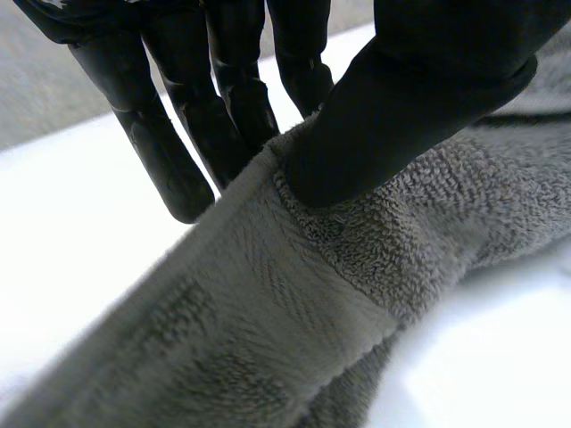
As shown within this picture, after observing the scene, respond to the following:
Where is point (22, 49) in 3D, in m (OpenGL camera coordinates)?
(-0.421, 0.268, -0.555)

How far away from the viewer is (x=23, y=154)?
1.825 feet

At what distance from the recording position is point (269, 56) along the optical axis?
0.727 m

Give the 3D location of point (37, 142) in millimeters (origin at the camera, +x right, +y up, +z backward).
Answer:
(-430, 129, -598)

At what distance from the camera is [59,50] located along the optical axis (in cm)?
57.4

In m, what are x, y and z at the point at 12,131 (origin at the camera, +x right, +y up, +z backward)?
(-0.471, 0.147, -0.597)

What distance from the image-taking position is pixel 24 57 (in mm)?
560

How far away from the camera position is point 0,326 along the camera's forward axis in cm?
24.8

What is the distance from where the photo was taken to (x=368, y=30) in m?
0.755

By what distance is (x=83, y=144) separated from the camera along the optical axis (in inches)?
20.75

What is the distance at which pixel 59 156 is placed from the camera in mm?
510

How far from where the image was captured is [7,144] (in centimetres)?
60.2
